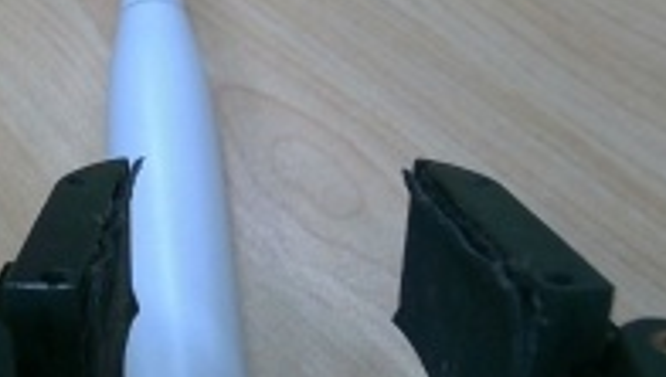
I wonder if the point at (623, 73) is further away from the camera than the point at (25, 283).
Yes
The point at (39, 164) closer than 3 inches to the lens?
No
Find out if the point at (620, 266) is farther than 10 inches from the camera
No
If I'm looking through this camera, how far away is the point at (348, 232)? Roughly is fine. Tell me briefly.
Depth: 6 inches.
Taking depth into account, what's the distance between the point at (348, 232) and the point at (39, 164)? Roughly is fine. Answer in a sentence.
I'd say 3 inches.
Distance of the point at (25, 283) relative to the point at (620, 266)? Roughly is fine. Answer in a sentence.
It's about 5 inches.
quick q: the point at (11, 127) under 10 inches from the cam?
Yes
